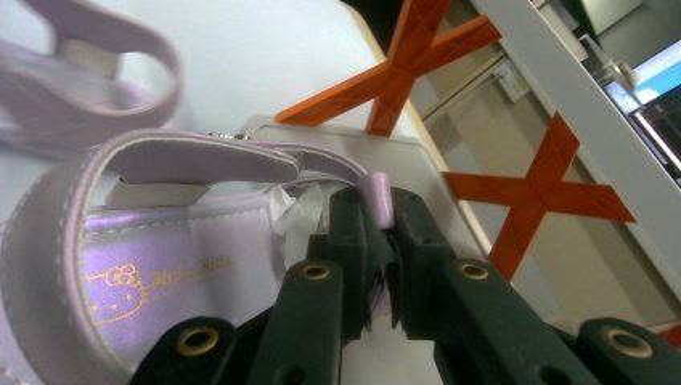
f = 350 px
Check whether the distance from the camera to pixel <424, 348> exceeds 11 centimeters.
Yes.

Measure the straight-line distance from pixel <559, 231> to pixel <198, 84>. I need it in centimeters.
156 centimeters.

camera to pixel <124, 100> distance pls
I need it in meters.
0.19 meters.

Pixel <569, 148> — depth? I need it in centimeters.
32 centimeters.

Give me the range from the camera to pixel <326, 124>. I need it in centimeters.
30 centimeters.

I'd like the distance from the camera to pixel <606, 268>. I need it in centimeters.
132 centimeters.

